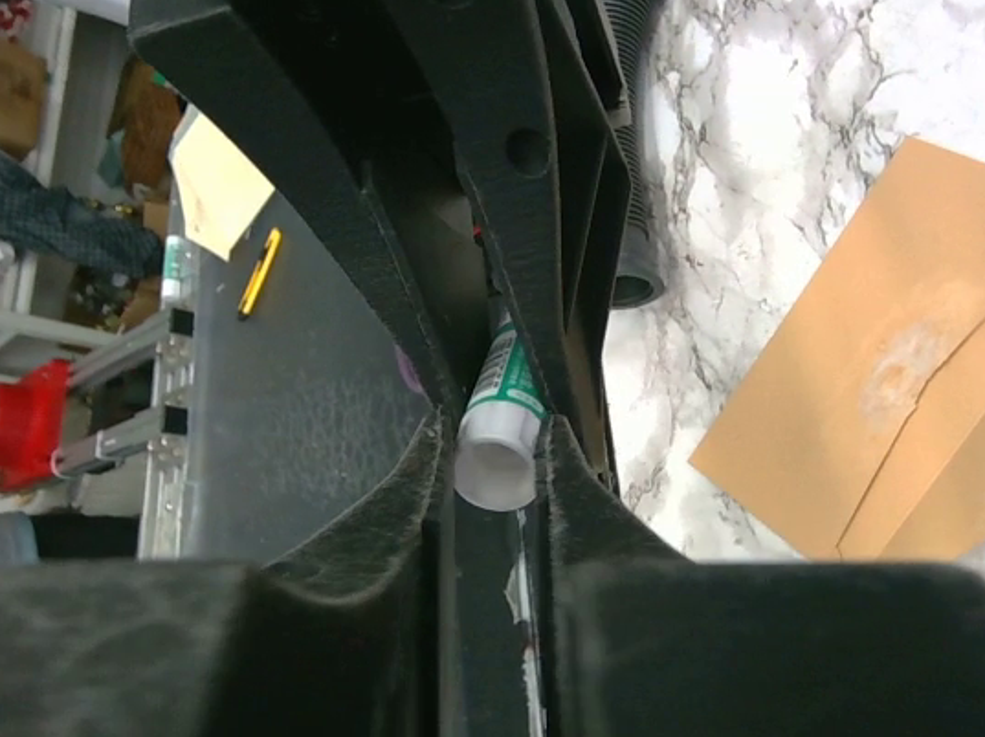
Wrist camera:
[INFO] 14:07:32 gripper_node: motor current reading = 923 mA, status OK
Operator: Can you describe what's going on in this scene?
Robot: A black gripper is seen up close, with a white and green tube between its fingers. To the right is a white marbled surface with a tan envelope on it, and to the left is a dark surface with a yellow and black cutter-like tool and a pale yellow paper item. Cluttered shelves and a red object appear at the far left.
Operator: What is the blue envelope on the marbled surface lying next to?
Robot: The envelope on the marbled surface is actually orange-tan, not blue, and it lies to the right of the black gripper and a ribbed black hose.
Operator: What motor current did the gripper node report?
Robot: 923 mA
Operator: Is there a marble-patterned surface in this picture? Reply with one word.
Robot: Yes
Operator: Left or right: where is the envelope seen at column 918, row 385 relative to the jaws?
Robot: right
